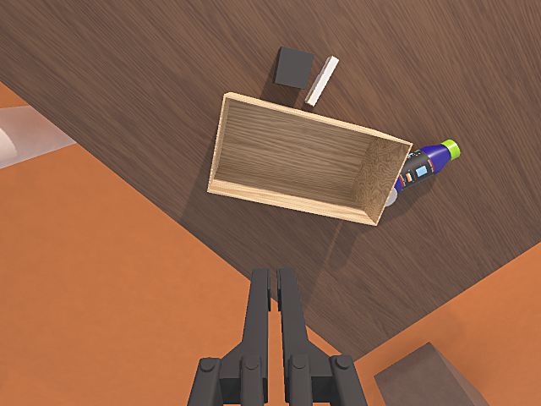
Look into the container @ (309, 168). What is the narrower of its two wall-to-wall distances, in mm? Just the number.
107

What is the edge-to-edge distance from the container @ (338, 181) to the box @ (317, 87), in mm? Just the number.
10

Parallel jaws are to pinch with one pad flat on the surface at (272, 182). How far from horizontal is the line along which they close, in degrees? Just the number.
1

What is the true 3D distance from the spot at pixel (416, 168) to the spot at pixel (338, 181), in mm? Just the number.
113

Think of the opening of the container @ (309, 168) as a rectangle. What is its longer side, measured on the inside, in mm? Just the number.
219

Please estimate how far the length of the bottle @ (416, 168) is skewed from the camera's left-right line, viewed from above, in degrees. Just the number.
29

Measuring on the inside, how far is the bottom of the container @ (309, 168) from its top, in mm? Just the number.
106

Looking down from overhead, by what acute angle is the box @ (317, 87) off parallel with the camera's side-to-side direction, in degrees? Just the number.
62

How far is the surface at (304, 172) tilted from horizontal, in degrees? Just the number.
0

